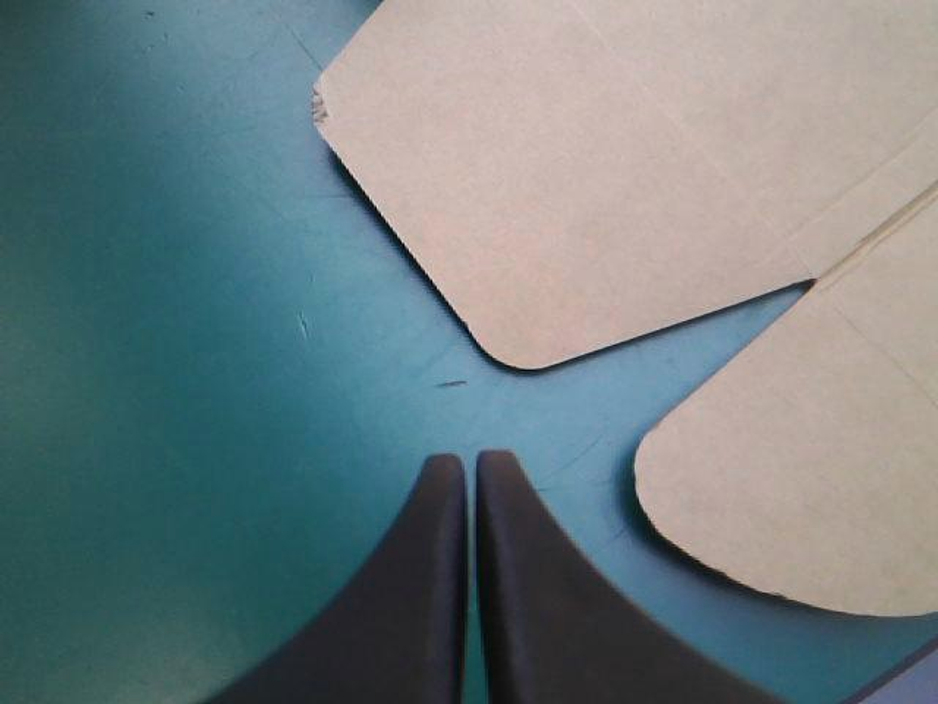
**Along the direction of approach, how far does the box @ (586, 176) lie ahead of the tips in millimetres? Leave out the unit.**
145

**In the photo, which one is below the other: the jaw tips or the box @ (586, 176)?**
the jaw tips

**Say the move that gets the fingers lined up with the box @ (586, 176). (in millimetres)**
right: 42 / up: 29

